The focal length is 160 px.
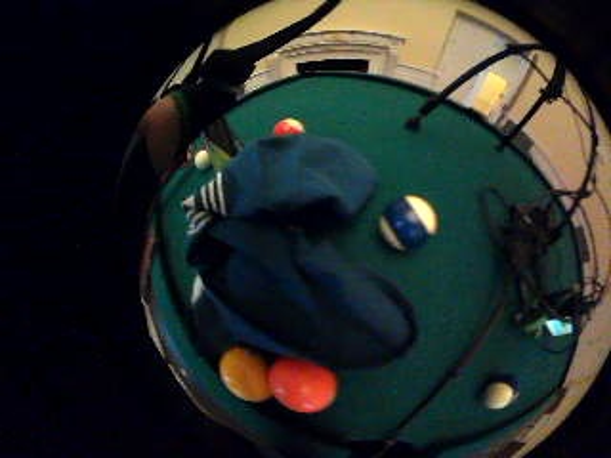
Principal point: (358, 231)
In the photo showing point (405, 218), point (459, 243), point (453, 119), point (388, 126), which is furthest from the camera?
point (453, 119)

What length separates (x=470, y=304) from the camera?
15.2cm

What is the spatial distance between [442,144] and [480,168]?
112 millimetres

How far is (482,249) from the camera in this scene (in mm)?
188

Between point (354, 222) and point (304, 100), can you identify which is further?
point (304, 100)

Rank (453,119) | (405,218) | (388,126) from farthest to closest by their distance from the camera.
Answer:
(453,119)
(388,126)
(405,218)

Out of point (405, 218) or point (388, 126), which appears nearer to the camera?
point (405, 218)

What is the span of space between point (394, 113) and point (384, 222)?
0.40m

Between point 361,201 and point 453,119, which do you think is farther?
point 453,119

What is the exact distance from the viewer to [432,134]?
32.1cm

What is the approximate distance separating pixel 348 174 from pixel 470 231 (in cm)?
19.7

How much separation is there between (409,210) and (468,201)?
17.0cm

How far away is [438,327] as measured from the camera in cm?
14.0

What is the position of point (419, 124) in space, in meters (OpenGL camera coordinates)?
(0.146, 0.256, -0.301)

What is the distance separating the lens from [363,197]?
0.18 metres

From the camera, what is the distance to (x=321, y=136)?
0.27 meters

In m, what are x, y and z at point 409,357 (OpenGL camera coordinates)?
(0.055, -0.137, -0.125)

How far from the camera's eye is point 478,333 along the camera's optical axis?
13.0 cm

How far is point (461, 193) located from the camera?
23.3 cm

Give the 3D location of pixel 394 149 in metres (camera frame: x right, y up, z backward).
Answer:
(0.068, 0.154, -0.267)

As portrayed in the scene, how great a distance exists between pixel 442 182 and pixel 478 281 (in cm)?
17.2

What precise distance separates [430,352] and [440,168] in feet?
0.97

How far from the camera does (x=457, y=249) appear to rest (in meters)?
0.18
